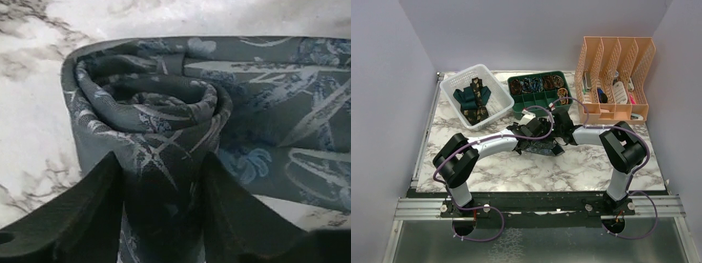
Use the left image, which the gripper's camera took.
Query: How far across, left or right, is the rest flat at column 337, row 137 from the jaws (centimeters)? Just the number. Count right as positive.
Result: +6.6
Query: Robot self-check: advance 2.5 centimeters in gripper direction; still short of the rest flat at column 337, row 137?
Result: no
